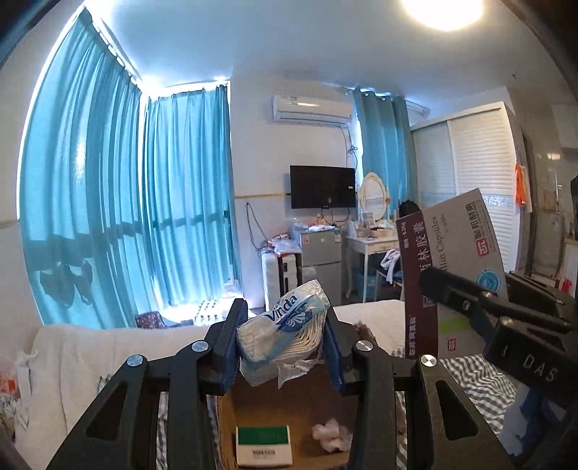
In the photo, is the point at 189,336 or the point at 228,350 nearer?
the point at 228,350

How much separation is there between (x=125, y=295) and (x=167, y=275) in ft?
2.417

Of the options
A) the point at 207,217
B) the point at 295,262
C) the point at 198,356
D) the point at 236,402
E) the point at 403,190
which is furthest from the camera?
the point at 403,190

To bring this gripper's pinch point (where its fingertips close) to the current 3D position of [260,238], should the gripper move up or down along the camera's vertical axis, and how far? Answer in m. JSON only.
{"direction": "up", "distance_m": 0.122}

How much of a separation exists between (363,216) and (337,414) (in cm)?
207.4

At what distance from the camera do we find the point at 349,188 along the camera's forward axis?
2173 millimetres

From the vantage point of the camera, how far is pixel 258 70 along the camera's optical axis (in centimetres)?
167.4

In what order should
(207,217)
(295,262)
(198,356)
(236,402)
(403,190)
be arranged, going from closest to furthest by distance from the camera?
1. (198,356)
2. (236,402)
3. (295,262)
4. (207,217)
5. (403,190)

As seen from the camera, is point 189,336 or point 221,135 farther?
point 221,135

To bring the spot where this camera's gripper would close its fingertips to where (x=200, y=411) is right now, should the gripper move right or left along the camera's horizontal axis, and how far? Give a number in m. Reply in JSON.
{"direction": "left", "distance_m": 0.023}

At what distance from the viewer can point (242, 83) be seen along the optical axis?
182.6 centimetres

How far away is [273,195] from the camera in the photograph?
2.088m

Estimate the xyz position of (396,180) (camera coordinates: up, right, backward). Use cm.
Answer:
(78.9, 137.2, -228.7)

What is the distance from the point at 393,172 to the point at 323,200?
101.0cm

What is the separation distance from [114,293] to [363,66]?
2841 millimetres

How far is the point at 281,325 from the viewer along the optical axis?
9.6 cm

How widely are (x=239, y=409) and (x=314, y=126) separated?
234.6 cm

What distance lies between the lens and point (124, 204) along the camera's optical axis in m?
1.452

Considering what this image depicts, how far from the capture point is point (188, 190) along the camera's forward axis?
198.9 cm

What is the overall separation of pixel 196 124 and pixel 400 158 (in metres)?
2.311

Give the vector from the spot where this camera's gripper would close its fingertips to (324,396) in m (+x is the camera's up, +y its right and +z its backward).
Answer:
(-0.264, 0.090, -0.240)

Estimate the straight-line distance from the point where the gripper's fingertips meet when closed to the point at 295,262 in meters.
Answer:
1.738

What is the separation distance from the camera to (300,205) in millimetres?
2093

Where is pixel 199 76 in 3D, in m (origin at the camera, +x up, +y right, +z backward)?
(1.699, -0.799, -1.614)

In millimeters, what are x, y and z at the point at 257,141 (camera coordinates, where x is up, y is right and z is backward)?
(1020, -219, -1969)

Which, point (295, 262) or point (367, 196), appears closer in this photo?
point (295, 262)

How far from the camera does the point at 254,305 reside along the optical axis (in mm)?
2222
